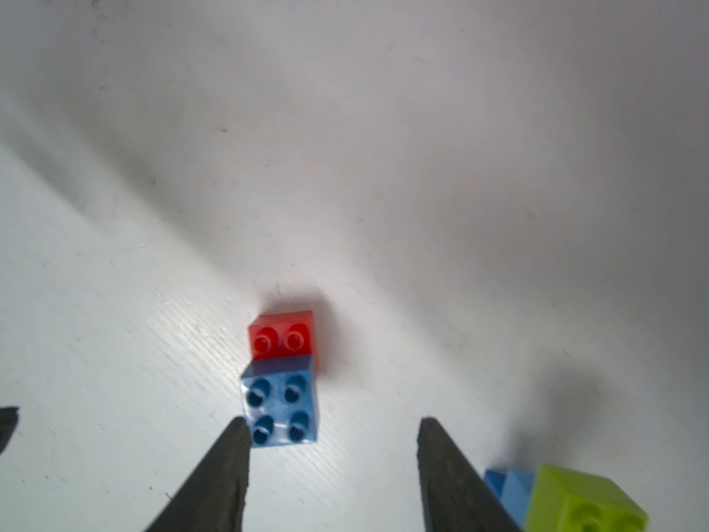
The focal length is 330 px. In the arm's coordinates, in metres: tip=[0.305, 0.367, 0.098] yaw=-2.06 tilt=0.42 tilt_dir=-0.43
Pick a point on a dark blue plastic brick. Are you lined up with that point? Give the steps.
Dark blue plastic brick: pixel (278, 383)
Where the gripper would land: (331, 342)
Gap right in the picture ≈ -0.023 m
Gap up in the picture ≈ -0.006 m
Picture right, in the arm's axes = (cos(yaw), sin(yaw)) = (cos(-2.06), sin(-2.06)) = (-0.470, -0.883)
Picture up, in the arm's axes = (-sin(yaw), cos(yaw)) = (0.883, -0.470)
Move = gap right × picture right + gap up × picture up = -0.023 × (-0.470, -0.883) + (-0.006) × (0.883, -0.470) = (0.006, 0.023) m
Goal = tip + move = (0.305, 0.367) + (0.006, 0.023) = (0.311, 0.390) m
Distance to move = √(0.006² + 0.023²) = 0.024 m
Lined up (within 0.02 m)? 0.024 ≥ 0.02, so no
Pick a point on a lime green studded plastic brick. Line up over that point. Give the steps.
Lime green studded plastic brick: pixel (581, 512)
Where the gripper would land: (331, 342)
Gap right in the picture ≈ 0.095 m
Gap up in the picture ≈ -0.043 m
Picture right, in the arm's axes = (cos(yaw), sin(yaw)) = (cos(-2.06), sin(-2.06)) = (-0.470, -0.883)
Picture up, in the arm's axes = (-sin(yaw), cos(yaw)) = (0.883, -0.470)
Move = gap right × picture right + gap up × picture up = 0.095 × (-0.470, -0.883) + (-0.043) × (0.883, -0.470) = (-0.083, -0.064) m
Goal = tip + move = (0.305, 0.367) + (-0.083, -0.064) = (0.222, 0.303) m
Distance to move = √((-0.083)² + (-0.064)²) = 0.105 m
Already lined up (within 0.02 m)? 0.105 ≥ 0.02, so no
